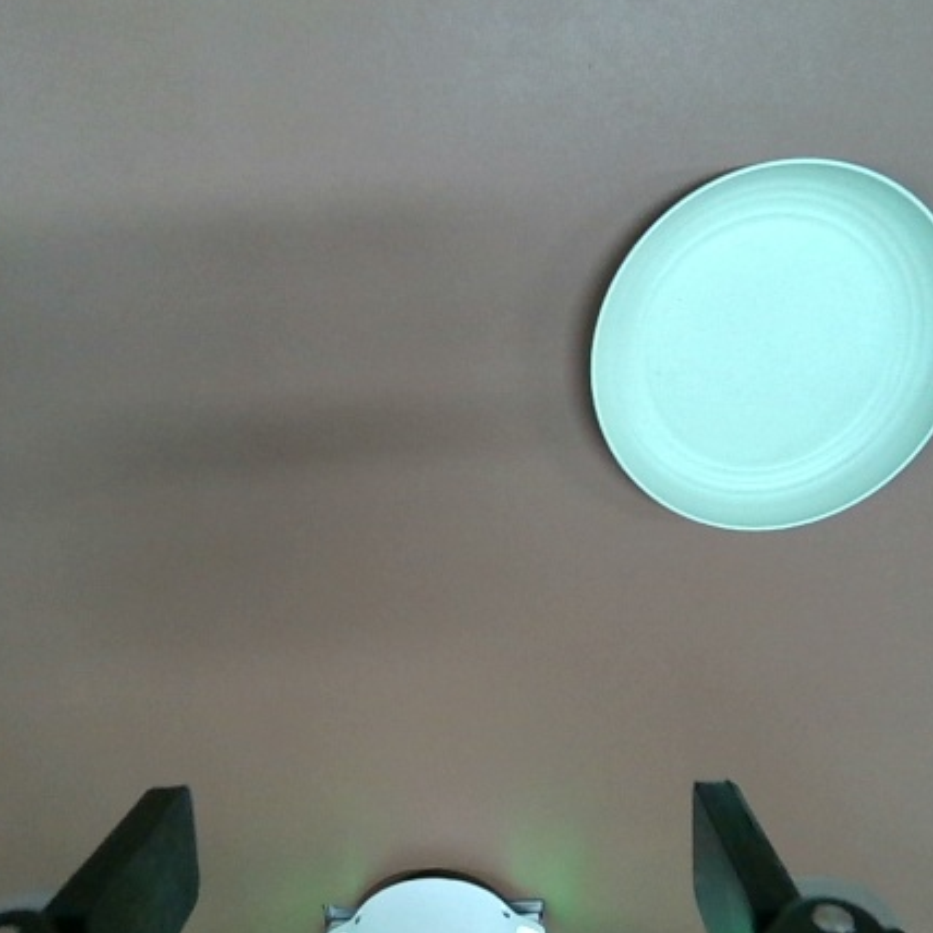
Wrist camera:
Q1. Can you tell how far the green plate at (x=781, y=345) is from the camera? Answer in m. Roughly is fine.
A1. The green plate at (x=781, y=345) sits about 0.51 meters away.

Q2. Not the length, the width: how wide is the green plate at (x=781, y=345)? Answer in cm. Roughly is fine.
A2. About 23 centimeters across.

